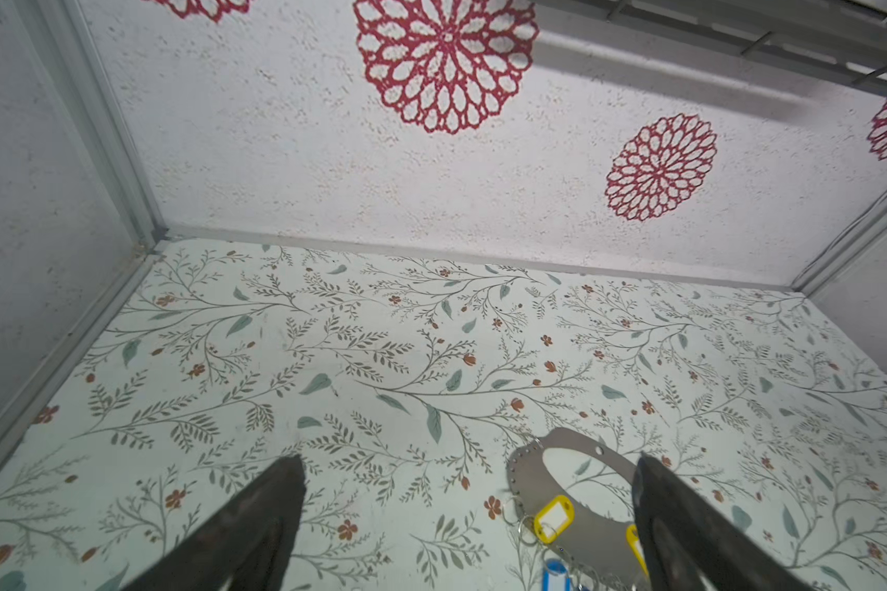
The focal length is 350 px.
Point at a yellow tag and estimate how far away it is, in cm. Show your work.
Location: (556, 516)
Endpoints: (537, 536), (570, 502)
Size in the image = √((570 − 537)² + (536 − 502)²) = 47 px
Actual size ≈ 4.4 cm
Distance from the camera = focal length × actual size / size in the image = 350 × 4.4 / 47 = 32.8 cm
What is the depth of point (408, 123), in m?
0.462
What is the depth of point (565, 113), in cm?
47.7
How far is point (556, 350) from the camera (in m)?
0.470
